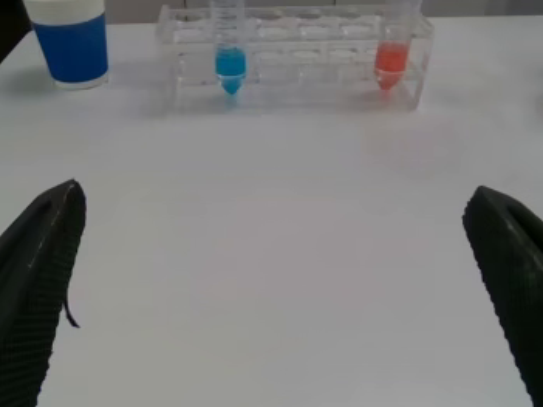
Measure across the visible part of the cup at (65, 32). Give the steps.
True span ≈ 6.4 cm
Edges: (36, 34), (104, 31)
Span in pixels = sqrt((104 - 36)^2 + (34 - 31)^2) = 68 px
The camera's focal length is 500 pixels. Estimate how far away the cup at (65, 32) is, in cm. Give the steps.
Distance from the camera = focal length * true span / span in pixels = 500 * 6.4 / 68 = 47.1 cm
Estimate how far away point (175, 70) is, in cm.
45.7
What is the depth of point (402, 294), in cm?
29.4
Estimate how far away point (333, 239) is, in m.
0.332
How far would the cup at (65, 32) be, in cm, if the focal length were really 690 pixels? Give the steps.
Distance from the camera = focal length * true span / span in pixels = 690 * 6.4 / 68 = 64.9 cm
